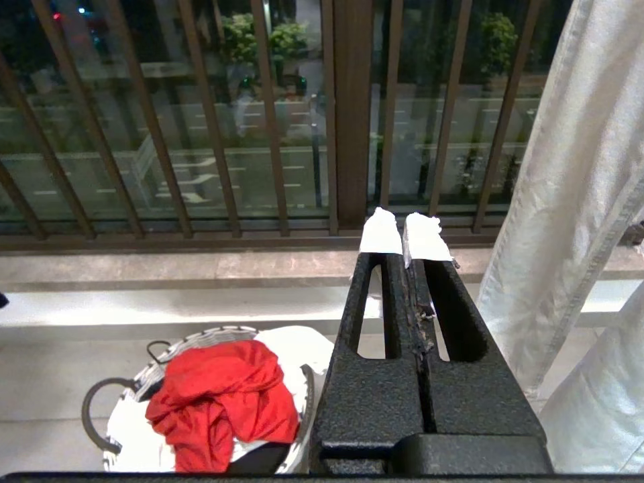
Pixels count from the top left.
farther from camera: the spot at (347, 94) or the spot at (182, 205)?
the spot at (182, 205)
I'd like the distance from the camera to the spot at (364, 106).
89.7cm
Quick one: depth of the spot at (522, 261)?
60.7cm
